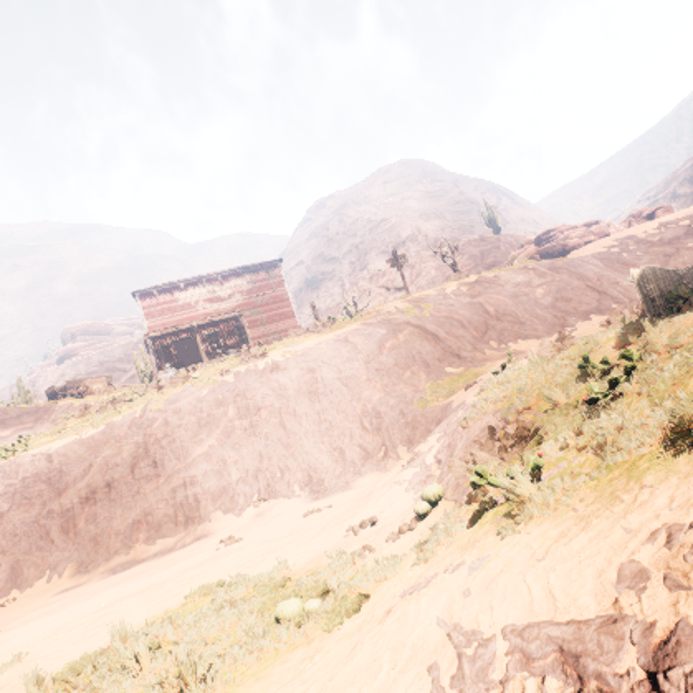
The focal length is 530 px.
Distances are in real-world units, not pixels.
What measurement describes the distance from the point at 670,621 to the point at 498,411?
250 inches

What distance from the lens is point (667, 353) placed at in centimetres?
619

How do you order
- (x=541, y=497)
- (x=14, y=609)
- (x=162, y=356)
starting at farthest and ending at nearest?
(x=162, y=356) → (x=14, y=609) → (x=541, y=497)

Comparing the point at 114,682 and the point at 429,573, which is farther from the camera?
the point at 114,682

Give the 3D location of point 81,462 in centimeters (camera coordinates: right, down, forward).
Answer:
(-928, 410, 1939)

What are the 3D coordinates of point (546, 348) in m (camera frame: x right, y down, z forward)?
(3.85, 0.03, 9.87)

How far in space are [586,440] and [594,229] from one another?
36.8 metres

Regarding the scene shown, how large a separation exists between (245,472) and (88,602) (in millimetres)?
6708

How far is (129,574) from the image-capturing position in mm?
14009

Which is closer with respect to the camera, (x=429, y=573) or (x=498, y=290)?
(x=429, y=573)

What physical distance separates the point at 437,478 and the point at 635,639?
716 cm

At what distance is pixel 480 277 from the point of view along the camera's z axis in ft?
86.6

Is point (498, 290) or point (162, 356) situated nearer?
point (498, 290)

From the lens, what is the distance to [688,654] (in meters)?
2.14

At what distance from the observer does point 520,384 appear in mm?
8969

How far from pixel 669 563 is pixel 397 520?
666 centimetres

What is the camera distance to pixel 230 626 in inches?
265

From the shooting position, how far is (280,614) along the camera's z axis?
618 cm

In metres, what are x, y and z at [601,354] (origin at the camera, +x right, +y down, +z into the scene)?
(4.14, 0.13, 8.29)

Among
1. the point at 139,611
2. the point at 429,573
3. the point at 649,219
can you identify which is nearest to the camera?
the point at 429,573

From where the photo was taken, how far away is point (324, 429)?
18933 millimetres

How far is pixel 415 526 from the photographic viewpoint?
308 inches

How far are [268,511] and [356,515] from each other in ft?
20.5
